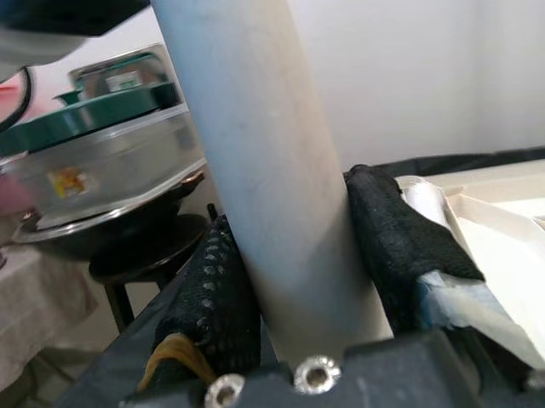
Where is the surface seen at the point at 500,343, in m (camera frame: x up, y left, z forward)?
(-0.026, -0.041, 0.062)

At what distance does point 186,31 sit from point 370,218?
52 mm

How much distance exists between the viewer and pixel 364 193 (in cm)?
7.9

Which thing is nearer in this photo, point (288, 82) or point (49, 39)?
point (288, 82)

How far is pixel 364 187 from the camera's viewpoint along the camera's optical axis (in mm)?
81

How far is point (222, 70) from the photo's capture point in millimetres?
67

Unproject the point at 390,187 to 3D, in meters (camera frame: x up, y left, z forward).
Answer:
(0.003, -0.027, 0.080)

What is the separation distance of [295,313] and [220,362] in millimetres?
23

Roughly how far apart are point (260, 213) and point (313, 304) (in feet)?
0.080

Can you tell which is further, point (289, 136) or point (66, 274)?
point (66, 274)

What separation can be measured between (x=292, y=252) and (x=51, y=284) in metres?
0.949

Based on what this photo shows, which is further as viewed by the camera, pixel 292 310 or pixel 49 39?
pixel 49 39

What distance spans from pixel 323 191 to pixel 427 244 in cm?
2.4

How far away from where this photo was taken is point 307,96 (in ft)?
0.241

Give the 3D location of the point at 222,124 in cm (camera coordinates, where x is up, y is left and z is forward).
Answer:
(1.5, 1.0, 7.0)

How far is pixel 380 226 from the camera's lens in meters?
0.067

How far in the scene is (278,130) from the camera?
6.9 cm

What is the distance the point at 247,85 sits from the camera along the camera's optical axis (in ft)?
0.218

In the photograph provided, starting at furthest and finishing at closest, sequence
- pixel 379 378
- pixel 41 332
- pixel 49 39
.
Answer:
pixel 41 332 → pixel 49 39 → pixel 379 378

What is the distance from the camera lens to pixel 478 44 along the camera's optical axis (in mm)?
556

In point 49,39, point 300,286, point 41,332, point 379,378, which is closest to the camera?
point 379,378

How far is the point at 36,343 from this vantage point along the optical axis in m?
0.815

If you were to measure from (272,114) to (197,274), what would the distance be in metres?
0.036
